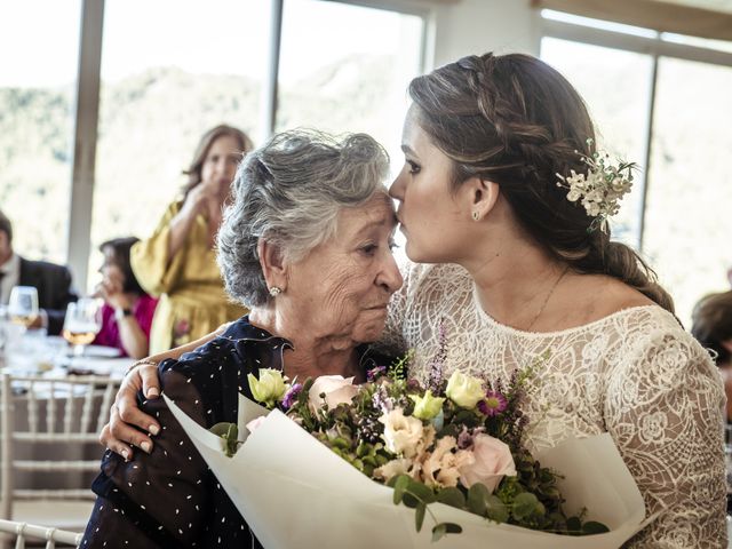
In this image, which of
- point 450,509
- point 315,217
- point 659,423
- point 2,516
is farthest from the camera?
point 2,516

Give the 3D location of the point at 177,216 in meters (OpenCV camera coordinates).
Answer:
(-0.88, -0.27, 4.47)

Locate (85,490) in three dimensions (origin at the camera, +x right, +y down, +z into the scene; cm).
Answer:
(-108, 83, 368)

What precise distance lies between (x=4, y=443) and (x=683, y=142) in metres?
6.54

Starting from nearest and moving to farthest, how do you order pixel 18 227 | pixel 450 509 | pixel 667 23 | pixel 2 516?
pixel 450 509 → pixel 2 516 → pixel 18 227 → pixel 667 23

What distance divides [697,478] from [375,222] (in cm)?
71

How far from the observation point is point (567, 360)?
162 cm

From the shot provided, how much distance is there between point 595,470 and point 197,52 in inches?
224

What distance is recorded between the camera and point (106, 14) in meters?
6.11

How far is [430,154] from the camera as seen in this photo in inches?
67.8

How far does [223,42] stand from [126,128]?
0.91m

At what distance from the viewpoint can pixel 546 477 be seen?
1.32 meters

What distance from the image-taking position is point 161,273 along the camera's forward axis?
438 centimetres

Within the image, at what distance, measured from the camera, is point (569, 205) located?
174cm

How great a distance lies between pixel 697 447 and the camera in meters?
1.46

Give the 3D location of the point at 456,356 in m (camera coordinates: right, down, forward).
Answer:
(0.17, 0.16, 1.83)

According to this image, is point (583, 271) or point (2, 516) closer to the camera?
point (583, 271)

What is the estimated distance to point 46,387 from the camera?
377 centimetres

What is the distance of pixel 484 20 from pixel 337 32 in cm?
111

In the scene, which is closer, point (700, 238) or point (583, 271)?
point (583, 271)

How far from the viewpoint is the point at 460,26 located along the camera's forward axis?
703cm

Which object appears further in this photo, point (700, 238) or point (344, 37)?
point (700, 238)

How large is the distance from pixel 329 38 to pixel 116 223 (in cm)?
200
